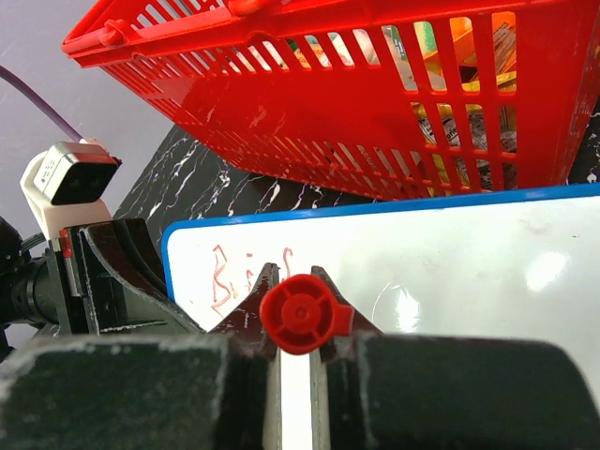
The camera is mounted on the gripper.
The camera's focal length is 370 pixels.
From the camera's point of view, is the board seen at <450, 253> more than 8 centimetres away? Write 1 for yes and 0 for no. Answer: 1
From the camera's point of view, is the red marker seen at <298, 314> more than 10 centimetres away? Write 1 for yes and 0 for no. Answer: 0
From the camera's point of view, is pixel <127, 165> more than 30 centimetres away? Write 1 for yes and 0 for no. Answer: 1
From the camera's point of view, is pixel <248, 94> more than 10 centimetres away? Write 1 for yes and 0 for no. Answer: 1
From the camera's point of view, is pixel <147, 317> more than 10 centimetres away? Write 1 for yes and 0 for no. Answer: 1
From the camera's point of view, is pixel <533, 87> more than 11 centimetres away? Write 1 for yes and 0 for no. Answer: 1
